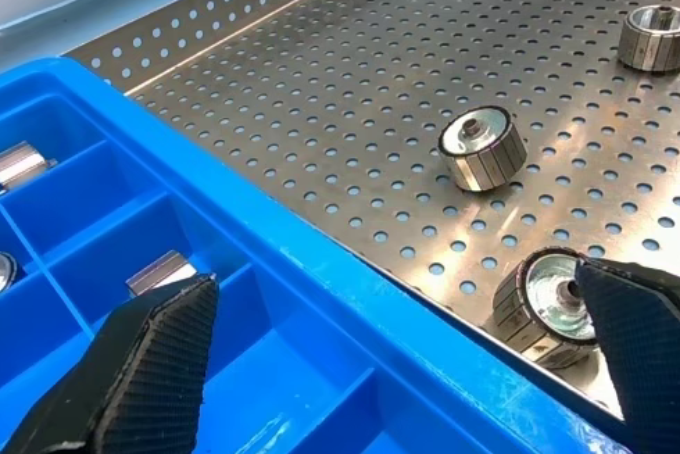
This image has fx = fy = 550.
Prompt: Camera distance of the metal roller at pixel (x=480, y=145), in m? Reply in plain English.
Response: The estimated depth of the metal roller at pixel (x=480, y=145) from the camera is 0.251 metres.

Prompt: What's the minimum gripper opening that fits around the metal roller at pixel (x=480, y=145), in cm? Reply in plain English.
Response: The real-world width of the metal roller at pixel (x=480, y=145) is close to 3.6 centimetres.

